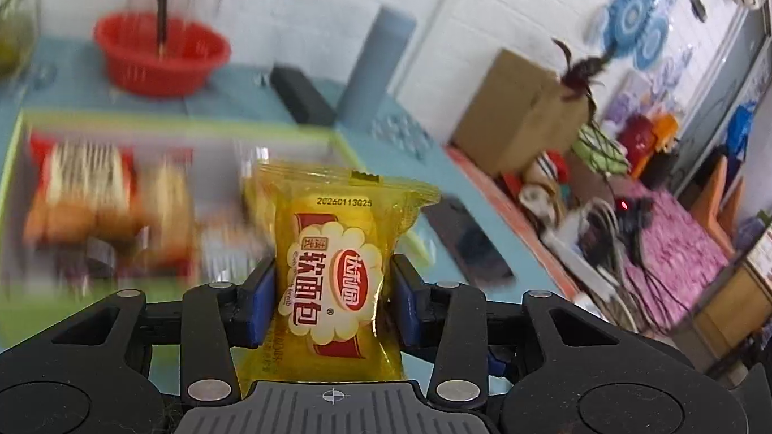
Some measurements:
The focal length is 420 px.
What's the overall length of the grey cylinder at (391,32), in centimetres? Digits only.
18.9

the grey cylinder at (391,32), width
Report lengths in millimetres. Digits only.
55

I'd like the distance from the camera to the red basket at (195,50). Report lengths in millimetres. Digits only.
583

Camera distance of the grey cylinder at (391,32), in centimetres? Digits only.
56.7

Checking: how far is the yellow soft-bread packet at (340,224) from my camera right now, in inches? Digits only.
5.0

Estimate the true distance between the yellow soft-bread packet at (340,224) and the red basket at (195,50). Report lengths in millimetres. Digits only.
539

